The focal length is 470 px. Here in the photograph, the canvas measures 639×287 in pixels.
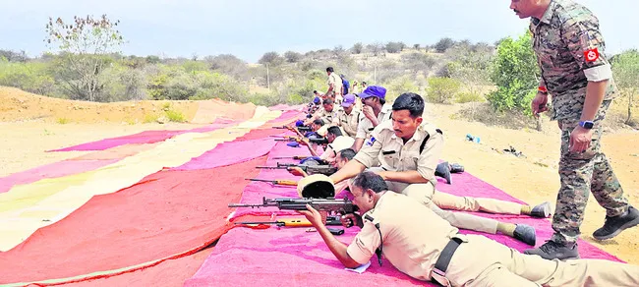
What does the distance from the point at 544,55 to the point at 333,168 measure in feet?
7.63

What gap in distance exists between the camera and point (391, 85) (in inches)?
987

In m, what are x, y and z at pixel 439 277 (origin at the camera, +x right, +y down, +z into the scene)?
(0.56, 0.62, 2.17)

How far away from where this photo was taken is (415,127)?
9.82 feet

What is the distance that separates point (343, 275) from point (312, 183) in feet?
1.99

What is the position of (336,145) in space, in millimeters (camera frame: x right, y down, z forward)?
(191, 27, 5207)

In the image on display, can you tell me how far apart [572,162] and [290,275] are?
5.41 ft

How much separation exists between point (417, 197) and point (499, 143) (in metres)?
9.50

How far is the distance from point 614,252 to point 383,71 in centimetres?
3209

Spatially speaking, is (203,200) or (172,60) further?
(172,60)

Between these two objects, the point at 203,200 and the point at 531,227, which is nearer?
the point at 531,227

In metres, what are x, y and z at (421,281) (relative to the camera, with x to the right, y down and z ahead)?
(0.49, 0.67, 2.28)

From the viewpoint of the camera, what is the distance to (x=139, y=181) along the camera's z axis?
216 inches

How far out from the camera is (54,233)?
3.84 meters

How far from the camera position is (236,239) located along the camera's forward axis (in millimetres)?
2734

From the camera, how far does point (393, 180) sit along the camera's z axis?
10.5ft

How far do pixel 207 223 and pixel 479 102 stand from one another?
16708mm

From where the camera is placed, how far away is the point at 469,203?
373 centimetres

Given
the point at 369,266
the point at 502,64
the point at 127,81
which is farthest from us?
the point at 127,81

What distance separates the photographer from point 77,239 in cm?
375

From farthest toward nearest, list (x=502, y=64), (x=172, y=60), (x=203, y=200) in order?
(x=172, y=60) > (x=502, y=64) > (x=203, y=200)

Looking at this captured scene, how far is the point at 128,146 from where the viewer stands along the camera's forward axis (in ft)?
29.3

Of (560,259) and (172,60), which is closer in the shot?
(560,259)
